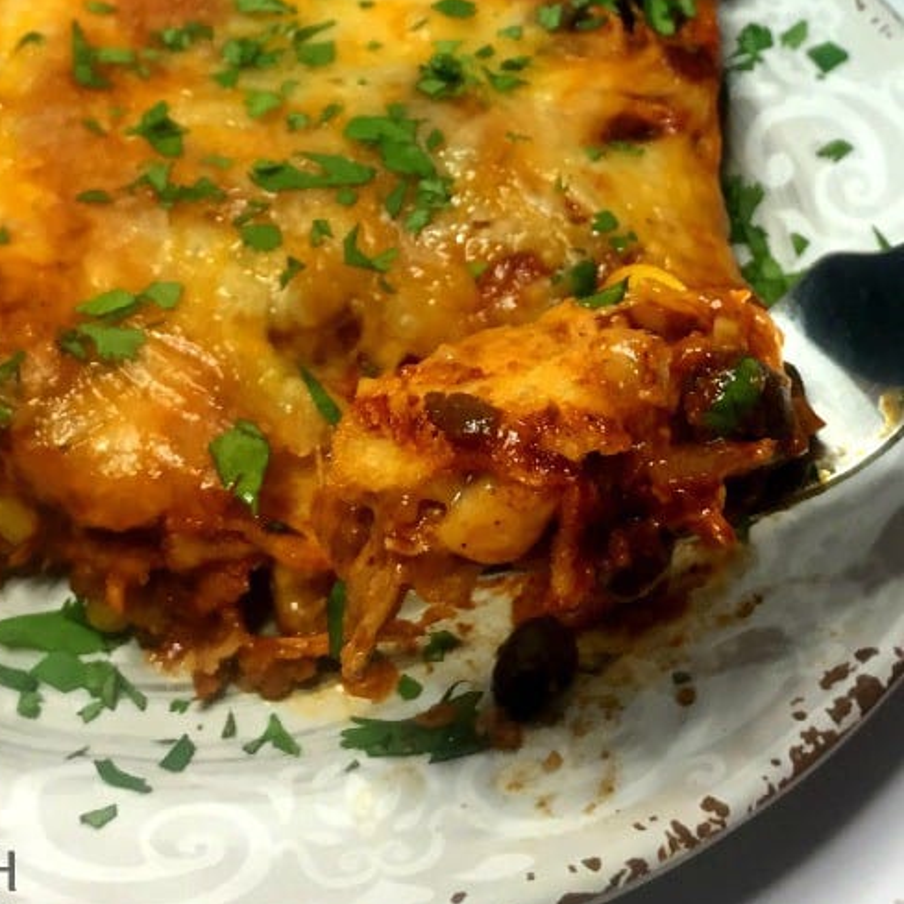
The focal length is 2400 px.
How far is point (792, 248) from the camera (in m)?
0.525
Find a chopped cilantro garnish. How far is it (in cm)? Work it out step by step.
Position in the image: (422, 731)
Edge pixels: (341, 742), (476, 723)
Span in the image = √((476 - 341)² + (742 - 723)²) = 136 px
Physical span ≈ 2.5 cm
Distance from the camera = focal length × physical span / span in the image = 2400 × 2.5 / 136 = 44.1 cm
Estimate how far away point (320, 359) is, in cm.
47.9
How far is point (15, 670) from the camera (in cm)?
46.2
